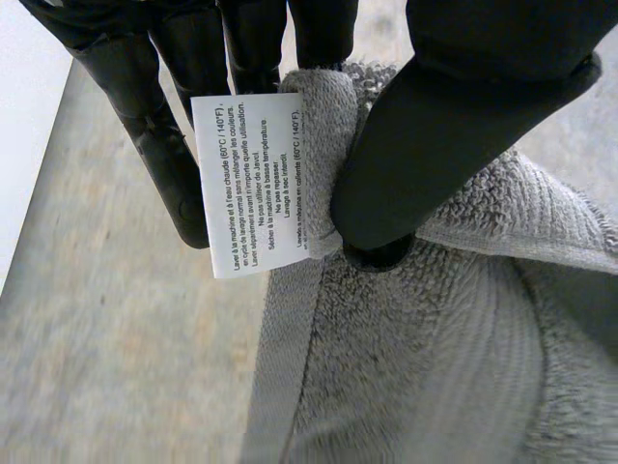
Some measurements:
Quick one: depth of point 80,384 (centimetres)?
49.5 cm
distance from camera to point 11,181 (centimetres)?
52.2 cm
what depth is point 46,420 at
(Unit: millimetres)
478 mm
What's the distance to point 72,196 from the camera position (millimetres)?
566 mm
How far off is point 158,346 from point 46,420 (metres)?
0.156 m
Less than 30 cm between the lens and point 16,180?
no
